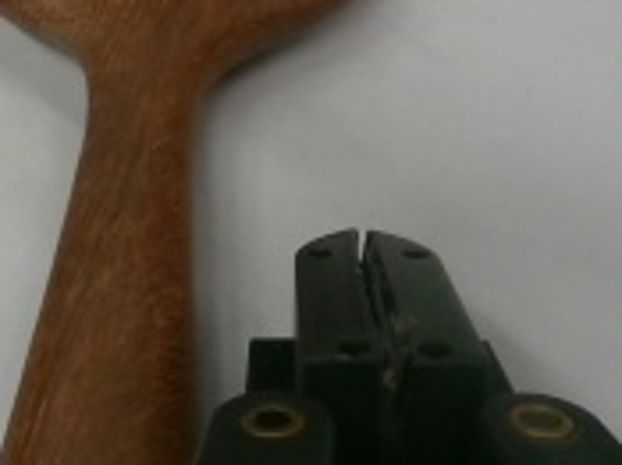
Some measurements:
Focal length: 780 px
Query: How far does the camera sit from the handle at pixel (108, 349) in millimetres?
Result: Roughly 104 millimetres from the viewpoint.
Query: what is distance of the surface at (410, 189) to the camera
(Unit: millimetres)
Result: I'd say 134 millimetres.
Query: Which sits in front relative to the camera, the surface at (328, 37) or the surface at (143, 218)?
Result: Closer: the surface at (143, 218)
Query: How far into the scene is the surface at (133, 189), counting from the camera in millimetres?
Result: Roughly 113 millimetres.
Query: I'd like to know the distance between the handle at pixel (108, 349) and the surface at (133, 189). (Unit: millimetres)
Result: That's roughly 24 millimetres.
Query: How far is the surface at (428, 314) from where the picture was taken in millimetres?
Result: Maybe 82 millimetres.
